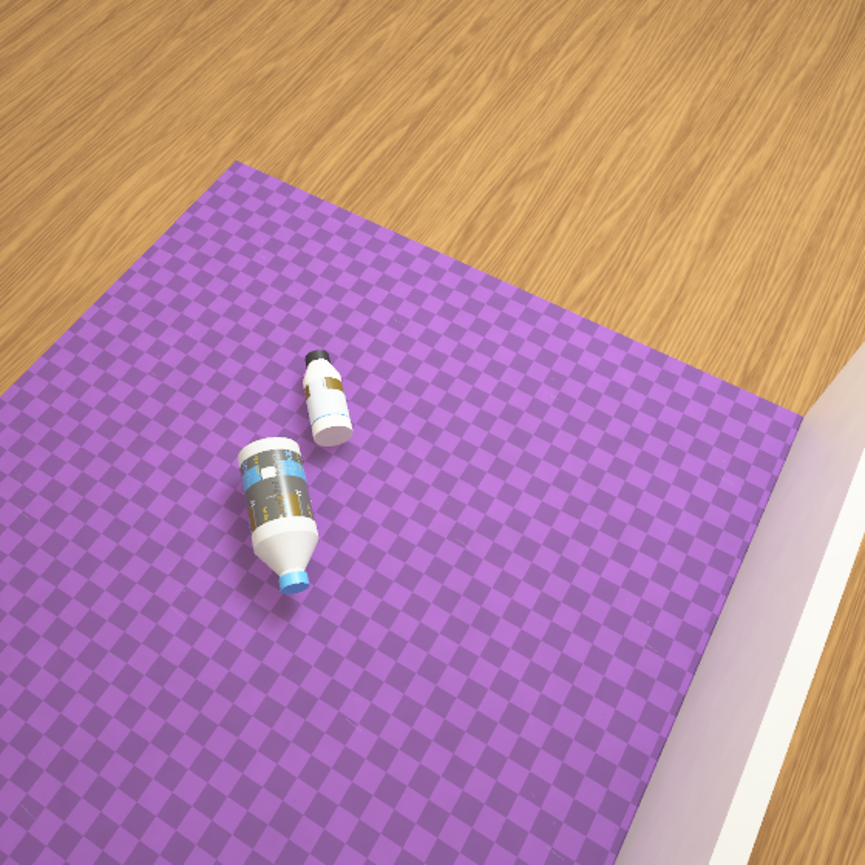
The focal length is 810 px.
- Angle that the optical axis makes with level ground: 61°
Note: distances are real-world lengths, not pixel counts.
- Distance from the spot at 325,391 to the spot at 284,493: 0.146 meters
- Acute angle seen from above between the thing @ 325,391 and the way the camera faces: 14°
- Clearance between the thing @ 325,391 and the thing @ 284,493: 0.022 meters
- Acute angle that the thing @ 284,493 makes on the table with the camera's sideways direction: 75°
